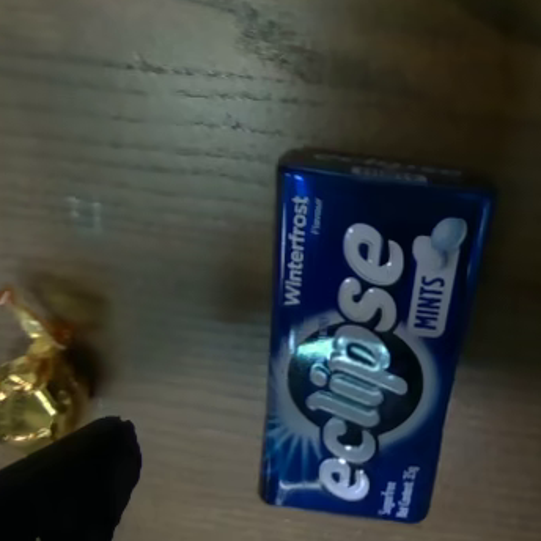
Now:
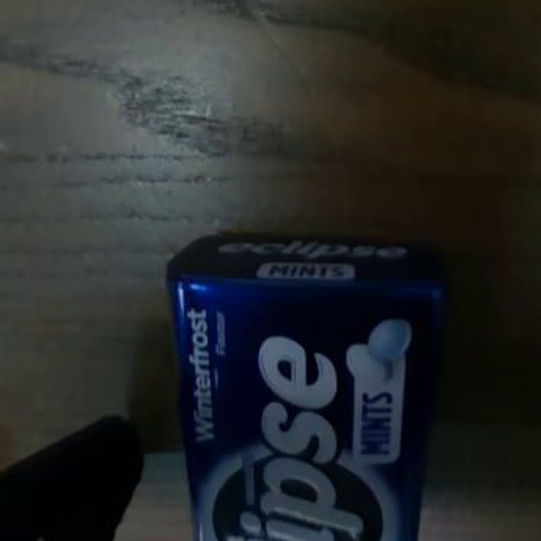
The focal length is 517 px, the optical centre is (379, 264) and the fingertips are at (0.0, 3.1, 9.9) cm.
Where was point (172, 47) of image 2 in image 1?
out of view
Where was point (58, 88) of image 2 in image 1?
[190, 13]
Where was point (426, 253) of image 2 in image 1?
[478, 177]
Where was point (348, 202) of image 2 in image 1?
[416, 131]
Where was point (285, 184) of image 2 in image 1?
[365, 112]
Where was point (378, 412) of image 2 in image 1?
[432, 294]
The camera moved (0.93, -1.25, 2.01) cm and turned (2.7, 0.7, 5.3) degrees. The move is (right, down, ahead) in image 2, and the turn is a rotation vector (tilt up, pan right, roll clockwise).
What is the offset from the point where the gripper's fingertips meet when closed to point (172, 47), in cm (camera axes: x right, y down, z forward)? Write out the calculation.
Same point in image 1: out of view, so can't triangulate
Estimated depth ≈ 8.2 cm
Right of the camera = (x - centre x) * depth / focal length = (172 - 379) * 8.2 / 517 = -3.3 cm
Down from the camera = (y - centre y) * depth / focal length = (47 - 264) * 8.2 / 517 = -3.4 cm
From the fingertips = (right, down, depth) - fingertips = (-3.3, -3.4, 8.2) - (0.0, 3.1, 9.9) = (-3.3, -6.5, -1.7) cm
Between the fingers? no
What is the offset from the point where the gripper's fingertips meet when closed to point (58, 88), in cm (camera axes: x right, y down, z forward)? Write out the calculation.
Same point in image 1: (190, 13)
Lens distortion: small
Corrected for the turn = (190, 13) rotated by (-2.7, -0.7, -5.3) degrees = (166, 60)
Disparity in x = 166 - 58 = 108 px
Pixels from centre = 166 - 379 = -213 px
Depth = (focal length * move right - pixels from centre * move ahead) / disparity = (517 * 0.93 - (-213) * 2.01) / 108 = (480.81 - (-428.13)) / 108 = 908.94 / 108 = 8.4 cm
Right of the camera = (x - centre x) * depth / focal length = (58 - 379) * 8.4 / 517 = -5.2 cm
Down from the camera = (y - centre y) * depth / focal length = (88 - 264) * 8.4 / 517 = -2.9 cm
From the fingertips = (right, down, depth) - fingertips = (-5.2, -2.9, 8.4) - (0.0, 3.1, 9.9) = (-5.2, -6.0, -1.5) cm
Between the fingers? no
